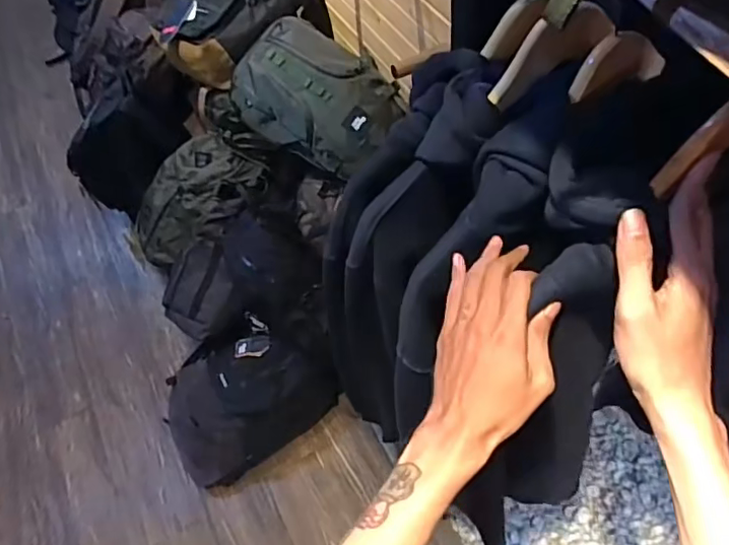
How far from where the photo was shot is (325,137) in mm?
1368

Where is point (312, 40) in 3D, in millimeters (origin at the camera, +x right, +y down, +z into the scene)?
(-124, -556, 1354)

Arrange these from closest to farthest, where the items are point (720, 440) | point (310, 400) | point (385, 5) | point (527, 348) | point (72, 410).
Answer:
point (720, 440)
point (527, 348)
point (385, 5)
point (310, 400)
point (72, 410)

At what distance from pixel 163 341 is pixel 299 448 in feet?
1.74

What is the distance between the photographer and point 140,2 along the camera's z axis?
199.0 cm

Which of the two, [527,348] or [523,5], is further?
[523,5]

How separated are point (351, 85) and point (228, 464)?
0.97m

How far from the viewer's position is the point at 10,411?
5.434ft

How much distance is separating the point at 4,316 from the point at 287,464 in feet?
3.48

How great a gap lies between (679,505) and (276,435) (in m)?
1.23

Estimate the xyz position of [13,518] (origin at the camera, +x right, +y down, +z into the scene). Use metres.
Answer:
(-0.917, 0.642, 1.509)

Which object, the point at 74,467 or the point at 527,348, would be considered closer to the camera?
the point at 527,348

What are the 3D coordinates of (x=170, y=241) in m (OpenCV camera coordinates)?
(-0.561, -0.091, 1.648)

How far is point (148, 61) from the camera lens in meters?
1.95

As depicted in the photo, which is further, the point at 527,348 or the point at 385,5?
the point at 385,5

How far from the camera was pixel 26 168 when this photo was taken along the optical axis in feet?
7.07

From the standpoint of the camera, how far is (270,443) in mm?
1462

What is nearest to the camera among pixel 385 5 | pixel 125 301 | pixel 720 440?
pixel 720 440

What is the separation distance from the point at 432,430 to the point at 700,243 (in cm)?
22.6

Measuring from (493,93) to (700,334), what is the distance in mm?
255

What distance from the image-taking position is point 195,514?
1447 millimetres

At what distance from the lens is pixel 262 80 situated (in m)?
1.35

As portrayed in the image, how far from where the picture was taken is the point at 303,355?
1.36 meters
